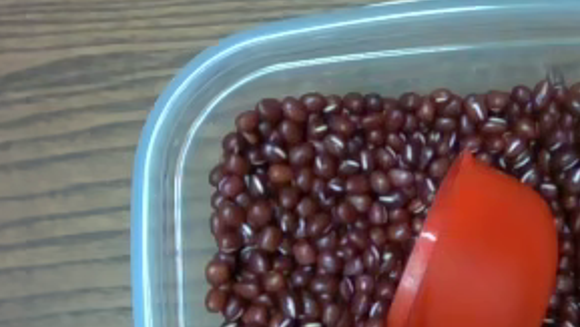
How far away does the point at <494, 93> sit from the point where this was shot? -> That's 18.0 cm.
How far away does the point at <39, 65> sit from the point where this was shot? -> That's 26.3 cm.
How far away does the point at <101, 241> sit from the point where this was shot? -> That's 24.5 cm.
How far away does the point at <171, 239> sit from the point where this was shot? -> That's 16.6 cm.
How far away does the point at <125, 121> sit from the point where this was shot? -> That's 25.2 cm.
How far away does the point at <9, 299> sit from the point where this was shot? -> That's 24.7 cm.
